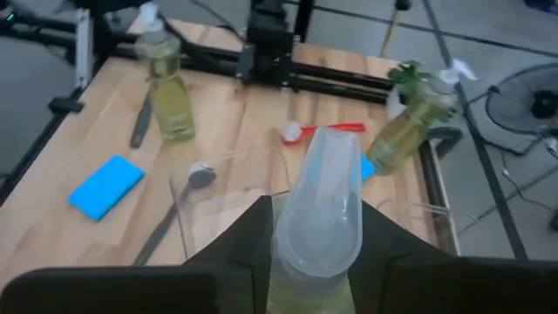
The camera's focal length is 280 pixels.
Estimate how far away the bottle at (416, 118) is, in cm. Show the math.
True span ≈ 23.3 cm
Edge pixels: (375, 166), (465, 63)
Apparent span = √((465 - 375)² + (166 - 63)²) = 137 px
Distance from the camera = focal length · true span / apparent span = 280 · 23.3 / 137 = 47.6 cm
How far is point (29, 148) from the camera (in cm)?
49.9
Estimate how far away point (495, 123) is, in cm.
184.2
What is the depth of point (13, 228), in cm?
42.4
